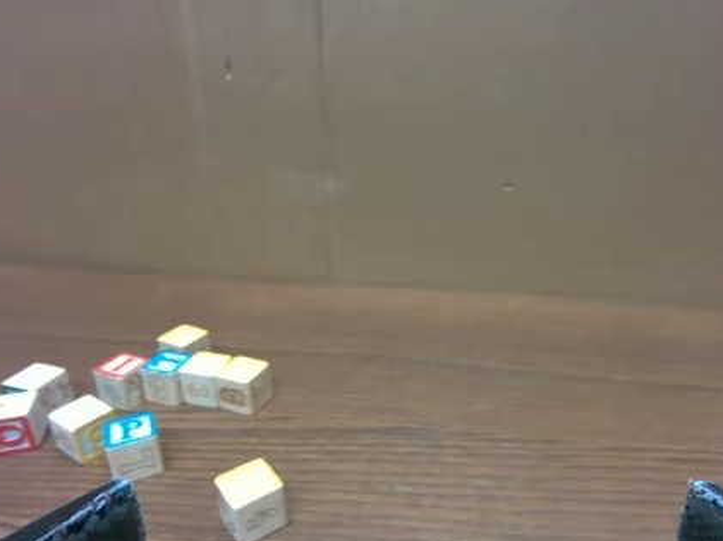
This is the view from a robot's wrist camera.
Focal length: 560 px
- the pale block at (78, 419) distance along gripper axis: 23 centimetres
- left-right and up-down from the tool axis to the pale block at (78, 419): 22 centimetres left / 15 centimetres down
